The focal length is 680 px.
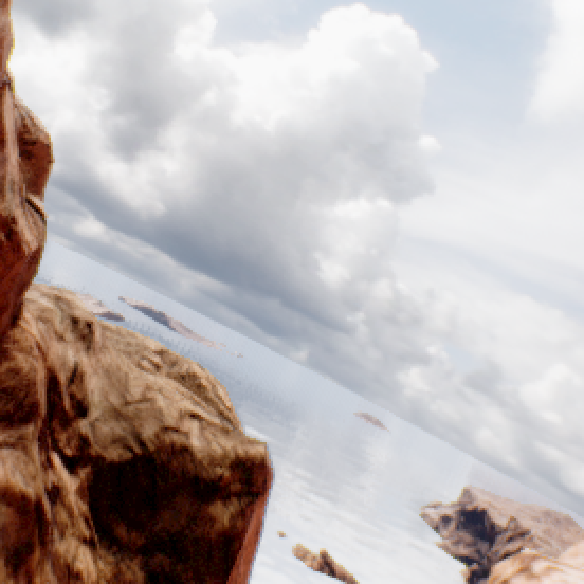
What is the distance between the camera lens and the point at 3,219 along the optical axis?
9.56 metres

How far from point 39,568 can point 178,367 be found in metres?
10.3

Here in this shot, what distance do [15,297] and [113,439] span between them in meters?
3.80

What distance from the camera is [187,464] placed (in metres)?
14.1

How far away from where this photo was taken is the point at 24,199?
11631 millimetres

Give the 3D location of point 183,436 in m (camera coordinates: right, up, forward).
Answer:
(-2.34, -2.88, 14.57)

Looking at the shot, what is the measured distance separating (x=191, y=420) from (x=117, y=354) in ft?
8.69

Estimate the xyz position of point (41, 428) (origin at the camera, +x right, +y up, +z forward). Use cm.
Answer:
(-427, -221, 1153)

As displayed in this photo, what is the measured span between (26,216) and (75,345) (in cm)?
440

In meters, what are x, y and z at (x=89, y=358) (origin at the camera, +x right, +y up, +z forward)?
(-4.60, -1.40, 15.27)

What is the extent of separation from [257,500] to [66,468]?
14.3ft

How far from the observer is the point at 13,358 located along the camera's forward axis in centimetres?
1060

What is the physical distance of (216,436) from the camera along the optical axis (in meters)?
15.3

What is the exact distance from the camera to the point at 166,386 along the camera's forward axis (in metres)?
17.4

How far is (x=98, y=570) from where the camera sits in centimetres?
1166

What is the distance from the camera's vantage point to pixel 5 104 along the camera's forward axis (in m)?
9.46

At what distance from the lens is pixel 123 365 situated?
1648 centimetres
